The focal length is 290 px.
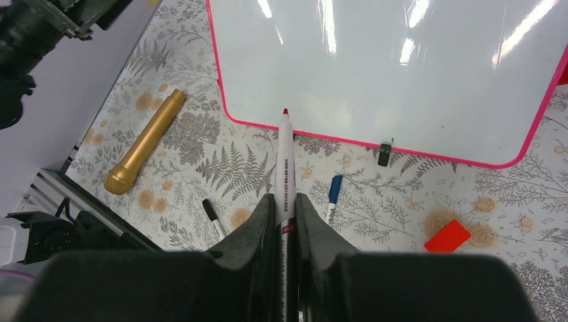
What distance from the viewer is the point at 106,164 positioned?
61.7 cm

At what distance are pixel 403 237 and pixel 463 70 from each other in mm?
213

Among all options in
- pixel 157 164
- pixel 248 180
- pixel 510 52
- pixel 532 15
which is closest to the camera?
pixel 532 15

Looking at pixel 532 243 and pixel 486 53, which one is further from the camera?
pixel 532 243

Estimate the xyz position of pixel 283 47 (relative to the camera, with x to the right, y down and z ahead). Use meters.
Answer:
(-0.004, -0.158, 0.391)

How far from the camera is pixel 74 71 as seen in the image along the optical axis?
67.6 cm

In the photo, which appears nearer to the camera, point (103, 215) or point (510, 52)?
point (510, 52)

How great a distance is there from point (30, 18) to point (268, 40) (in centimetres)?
29.5

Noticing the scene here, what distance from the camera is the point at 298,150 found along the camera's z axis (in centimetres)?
46.6

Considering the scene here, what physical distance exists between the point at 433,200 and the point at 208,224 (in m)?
0.346

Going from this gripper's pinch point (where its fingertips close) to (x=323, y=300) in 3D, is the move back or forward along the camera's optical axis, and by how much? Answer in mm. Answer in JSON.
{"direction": "back", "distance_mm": 100}

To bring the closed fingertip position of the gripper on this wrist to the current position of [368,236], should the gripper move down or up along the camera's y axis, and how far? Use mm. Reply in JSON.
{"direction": "down", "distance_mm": 80}

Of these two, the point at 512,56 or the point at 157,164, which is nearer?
the point at 512,56

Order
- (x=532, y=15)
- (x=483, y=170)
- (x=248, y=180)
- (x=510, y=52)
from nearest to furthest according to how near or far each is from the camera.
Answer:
(x=532, y=15) < (x=510, y=52) < (x=483, y=170) < (x=248, y=180)

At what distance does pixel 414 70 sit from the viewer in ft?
1.110

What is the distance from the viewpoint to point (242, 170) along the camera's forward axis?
0.493 meters

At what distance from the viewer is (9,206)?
0.671m

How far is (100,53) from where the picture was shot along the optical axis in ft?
2.334

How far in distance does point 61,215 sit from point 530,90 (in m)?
0.824

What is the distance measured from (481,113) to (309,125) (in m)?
0.217

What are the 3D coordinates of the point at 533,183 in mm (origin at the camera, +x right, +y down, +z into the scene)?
(298, 23, 346)

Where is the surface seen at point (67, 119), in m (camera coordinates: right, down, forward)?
(-0.539, -0.111, 0.703)

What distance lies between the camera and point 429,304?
30 millimetres

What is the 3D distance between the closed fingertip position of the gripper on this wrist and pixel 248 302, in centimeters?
9.1

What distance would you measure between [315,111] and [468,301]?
0.401m

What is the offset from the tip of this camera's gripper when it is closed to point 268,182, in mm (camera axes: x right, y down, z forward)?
(-28, 10, 320)

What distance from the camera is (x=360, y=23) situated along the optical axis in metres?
0.336
